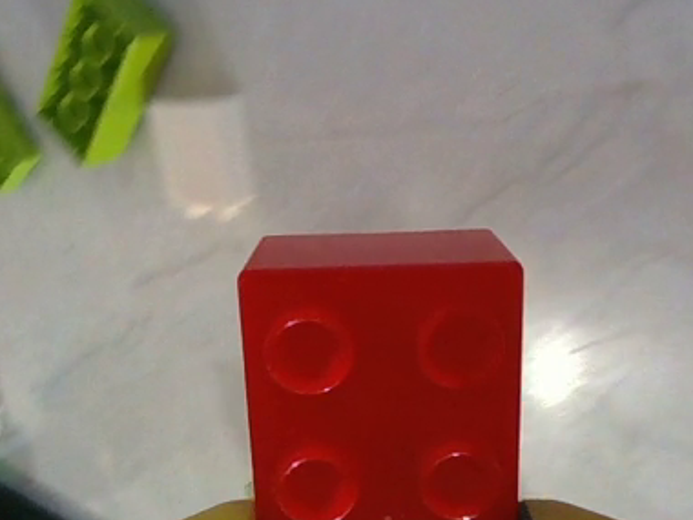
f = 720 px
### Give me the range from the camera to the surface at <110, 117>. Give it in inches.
Depth: 11 in.

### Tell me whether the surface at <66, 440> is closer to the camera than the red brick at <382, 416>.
no

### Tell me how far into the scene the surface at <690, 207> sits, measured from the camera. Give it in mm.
About 187 mm.

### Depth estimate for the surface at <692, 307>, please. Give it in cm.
Depth: 20 cm.

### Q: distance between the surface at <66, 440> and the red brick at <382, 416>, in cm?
It comes to 38 cm.

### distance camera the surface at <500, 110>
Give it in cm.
About 21 cm from the camera.

